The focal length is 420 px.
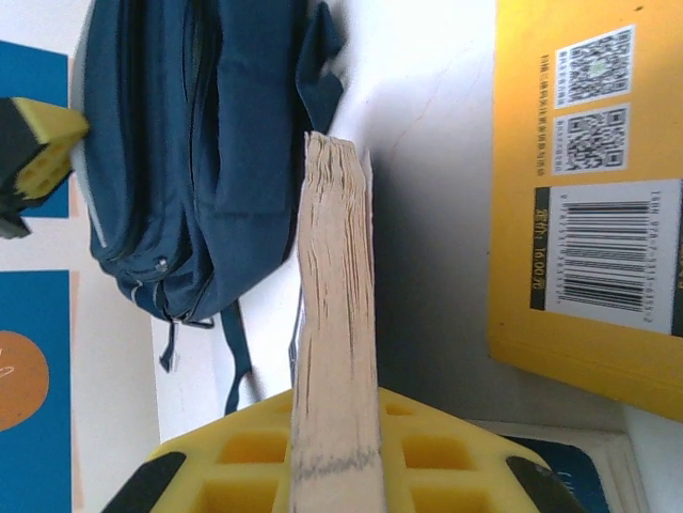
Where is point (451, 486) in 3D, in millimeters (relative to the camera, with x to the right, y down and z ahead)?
(16, 32, 58)

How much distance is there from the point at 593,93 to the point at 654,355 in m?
0.06

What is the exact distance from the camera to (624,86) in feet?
0.31

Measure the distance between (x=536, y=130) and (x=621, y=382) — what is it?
0.07 m

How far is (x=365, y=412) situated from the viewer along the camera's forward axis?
0.06m

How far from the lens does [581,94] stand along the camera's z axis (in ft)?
0.34

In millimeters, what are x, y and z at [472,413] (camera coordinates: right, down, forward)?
(49, 57, 153)

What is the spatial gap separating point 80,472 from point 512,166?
0.83 m

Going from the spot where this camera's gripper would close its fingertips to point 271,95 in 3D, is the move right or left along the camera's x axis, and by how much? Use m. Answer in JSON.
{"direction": "left", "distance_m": 0.037}

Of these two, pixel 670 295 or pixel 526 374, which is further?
pixel 526 374

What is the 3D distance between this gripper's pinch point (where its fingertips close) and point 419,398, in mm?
91

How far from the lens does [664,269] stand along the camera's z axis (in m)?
0.09

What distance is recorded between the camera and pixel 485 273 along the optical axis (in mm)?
147

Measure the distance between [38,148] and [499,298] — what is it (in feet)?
0.93

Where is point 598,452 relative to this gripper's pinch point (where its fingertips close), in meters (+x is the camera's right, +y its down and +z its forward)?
(0.064, 0.016, 0.010)

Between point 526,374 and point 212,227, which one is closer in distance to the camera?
point 526,374

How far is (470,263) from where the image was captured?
0.15 meters

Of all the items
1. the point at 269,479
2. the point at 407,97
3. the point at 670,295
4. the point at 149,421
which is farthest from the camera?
the point at 149,421

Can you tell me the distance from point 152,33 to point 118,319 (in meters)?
0.67

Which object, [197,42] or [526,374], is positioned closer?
[526,374]

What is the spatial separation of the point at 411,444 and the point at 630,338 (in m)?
0.06

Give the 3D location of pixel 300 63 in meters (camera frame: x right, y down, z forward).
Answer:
(-0.020, -0.098, 0.212)

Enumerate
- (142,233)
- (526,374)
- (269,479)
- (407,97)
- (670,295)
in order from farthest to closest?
(142,233)
(407,97)
(526,374)
(670,295)
(269,479)

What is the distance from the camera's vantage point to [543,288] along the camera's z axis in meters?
0.12

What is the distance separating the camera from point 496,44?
0.408 ft

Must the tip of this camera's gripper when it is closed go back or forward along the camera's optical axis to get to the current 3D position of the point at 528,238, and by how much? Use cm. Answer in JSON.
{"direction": "forward", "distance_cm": 2.4}

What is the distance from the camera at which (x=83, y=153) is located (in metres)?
0.29
